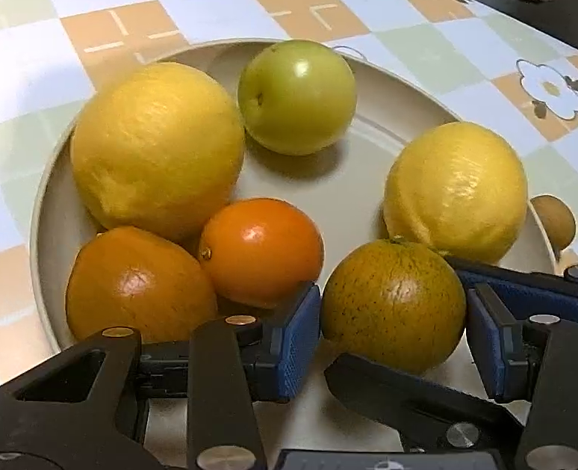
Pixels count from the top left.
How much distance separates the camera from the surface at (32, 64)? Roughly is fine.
In this image, the depth of the surface at (32, 64) is roughly 22cm.
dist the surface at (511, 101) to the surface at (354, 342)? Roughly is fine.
The real-world distance between the surface at (511, 101) and the surface at (354, 342) is approximately 23cm.
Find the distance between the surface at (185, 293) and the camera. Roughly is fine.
The range from the camera to the surface at (185, 293) is 15cm.
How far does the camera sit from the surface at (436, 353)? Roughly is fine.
The z-distance from the camera to the surface at (436, 353) is 14cm.
